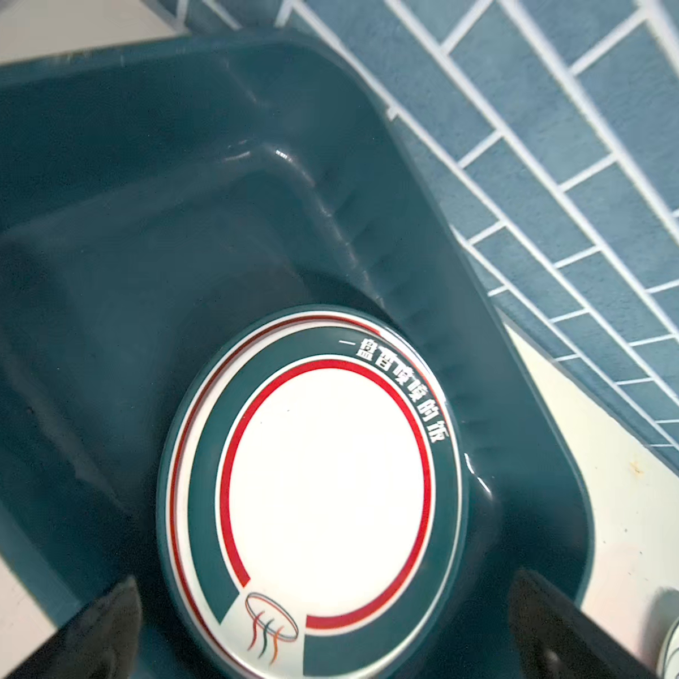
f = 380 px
Does the claw lie to the left of the dark teal plastic bin at [52, 220] here?
[a] Yes
[b] No
[b] No
Left or right: which way does the top plate at [313, 501] travel to reach the dark teal plastic bin at [52, 220] in this shot?
[a] left
[b] right
[a] left
Starting at the dark teal plastic bin at [52, 220] in the picture, would you move down or up to reach the top plate at [313, 501]?
[a] up
[b] down
[b] down
Moving 20 cm along the pointing direction, do the gripper's fingertips overshoot the dark teal plastic bin at [52, 220]?
[a] No
[b] Yes
[b] Yes
